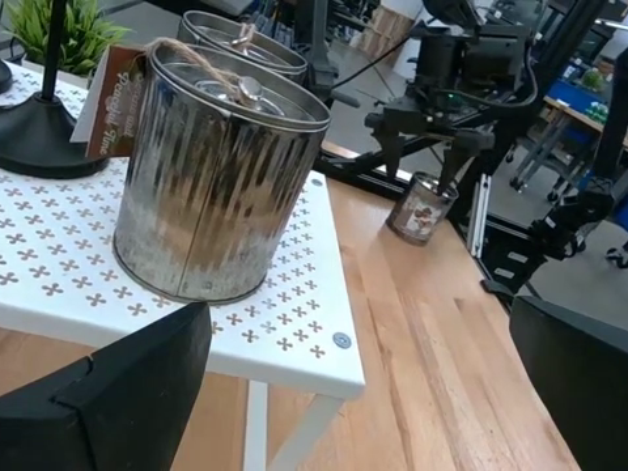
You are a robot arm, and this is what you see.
Operator: Depth comparison between pixel <454, 319> and the tag seen at <117, 101>: which is farther?
Robot: Pixel <454, 319>
Operator: Depth comparison between pixel <467, 39> and pixel <370, 357>: which is farther?
Robot: Pixel <467, 39>
Operator: Depth comparison between pixel <560, 25> and pixel <217, 291>: which is farther?
Robot: Pixel <560, 25>
